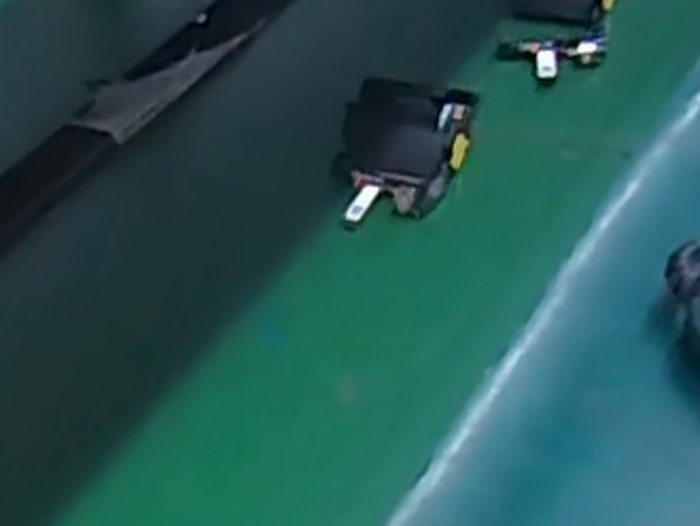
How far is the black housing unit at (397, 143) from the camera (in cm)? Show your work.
Edges: (405, 81), (405, 219)
Actual size ~ 7.9 cm
Apparent size = 219 - 81 = 138 px
Focal length ~ 1240 px
Distance = focal length * actual size / apparent size = 1240 * 7.9 / 138 = 71.0 cm
